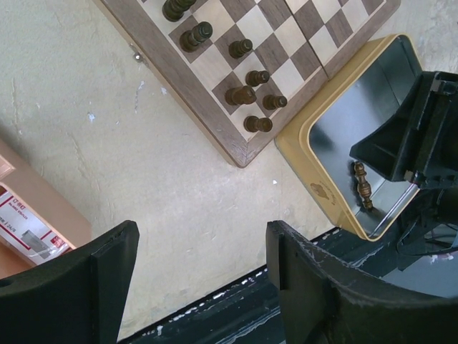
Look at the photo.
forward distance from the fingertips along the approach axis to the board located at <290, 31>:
23.7cm
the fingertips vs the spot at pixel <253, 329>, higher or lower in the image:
higher
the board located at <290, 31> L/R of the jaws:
right
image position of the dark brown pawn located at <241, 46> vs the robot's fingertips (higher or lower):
higher
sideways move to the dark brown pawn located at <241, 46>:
right 2.5cm
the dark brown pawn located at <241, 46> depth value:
27.1cm
